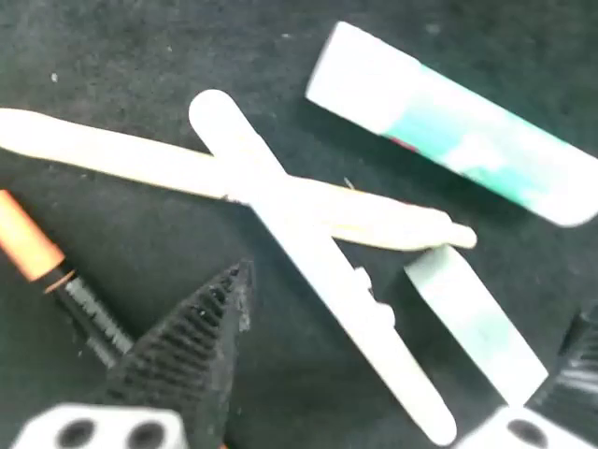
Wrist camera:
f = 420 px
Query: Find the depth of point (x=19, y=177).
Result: Around 4.9 inches
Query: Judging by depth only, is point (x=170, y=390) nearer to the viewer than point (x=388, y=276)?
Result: Yes
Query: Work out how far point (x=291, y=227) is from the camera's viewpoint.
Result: Around 4.7 inches
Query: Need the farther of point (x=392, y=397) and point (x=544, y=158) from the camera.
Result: Point (x=392, y=397)
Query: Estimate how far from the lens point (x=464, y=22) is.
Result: Around 4.6 inches
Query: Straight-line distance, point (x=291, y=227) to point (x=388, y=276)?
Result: Around 1.6 inches
